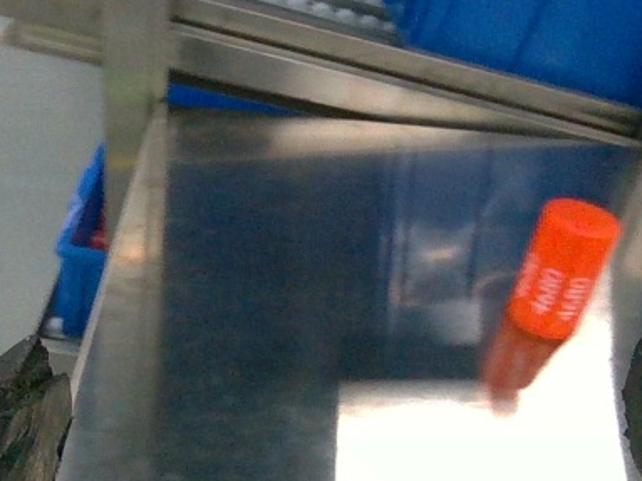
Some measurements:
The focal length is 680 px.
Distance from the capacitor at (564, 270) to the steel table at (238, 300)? ~205 millimeters
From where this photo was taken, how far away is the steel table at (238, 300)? ~444 millimeters
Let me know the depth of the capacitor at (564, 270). ~427 millimeters
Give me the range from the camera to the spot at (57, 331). ~1027 millimeters
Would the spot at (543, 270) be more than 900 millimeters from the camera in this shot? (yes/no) no
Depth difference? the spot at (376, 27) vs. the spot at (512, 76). ~141 millimeters
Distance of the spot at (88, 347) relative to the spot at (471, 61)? ~606 millimeters
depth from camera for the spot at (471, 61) ~821 millimeters
